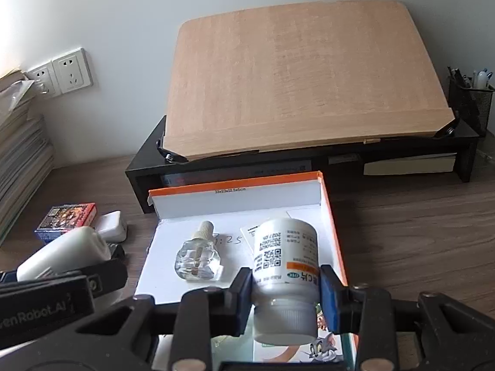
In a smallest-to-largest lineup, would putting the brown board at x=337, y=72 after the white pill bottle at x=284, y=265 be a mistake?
No
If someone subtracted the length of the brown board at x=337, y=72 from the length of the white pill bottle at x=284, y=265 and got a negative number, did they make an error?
No
